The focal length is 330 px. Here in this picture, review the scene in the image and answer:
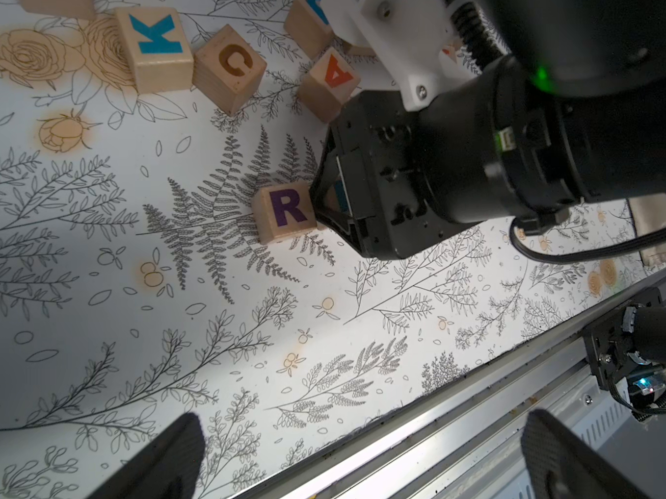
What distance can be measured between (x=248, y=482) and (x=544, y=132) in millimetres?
227

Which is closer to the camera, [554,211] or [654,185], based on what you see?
[654,185]

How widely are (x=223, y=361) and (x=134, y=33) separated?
174 mm

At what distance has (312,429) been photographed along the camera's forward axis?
22.4 cm

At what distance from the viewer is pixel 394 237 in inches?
5.27

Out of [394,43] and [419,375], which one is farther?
[419,375]

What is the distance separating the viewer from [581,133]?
0.09m

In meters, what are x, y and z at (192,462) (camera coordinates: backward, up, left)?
(-0.101, -0.058, 0.040)

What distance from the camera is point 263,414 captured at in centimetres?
21.2

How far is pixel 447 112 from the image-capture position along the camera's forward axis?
127 millimetres

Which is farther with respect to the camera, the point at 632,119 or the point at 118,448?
the point at 118,448

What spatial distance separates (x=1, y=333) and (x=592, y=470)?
23.1cm

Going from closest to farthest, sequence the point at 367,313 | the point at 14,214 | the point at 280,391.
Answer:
the point at 14,214
the point at 280,391
the point at 367,313

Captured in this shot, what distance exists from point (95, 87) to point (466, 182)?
205 millimetres

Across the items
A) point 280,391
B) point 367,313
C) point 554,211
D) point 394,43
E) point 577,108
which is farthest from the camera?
point 367,313

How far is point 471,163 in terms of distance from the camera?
0.391 feet

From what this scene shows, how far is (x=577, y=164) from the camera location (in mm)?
96

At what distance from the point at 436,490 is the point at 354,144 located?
0.856ft

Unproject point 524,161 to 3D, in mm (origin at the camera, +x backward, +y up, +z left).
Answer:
(-104, 28, -64)

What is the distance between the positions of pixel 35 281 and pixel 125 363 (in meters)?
0.06

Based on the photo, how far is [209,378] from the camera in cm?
20.2

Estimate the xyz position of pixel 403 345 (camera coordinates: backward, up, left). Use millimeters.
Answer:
(-260, -71, -57)

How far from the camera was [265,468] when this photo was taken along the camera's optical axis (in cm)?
21.0
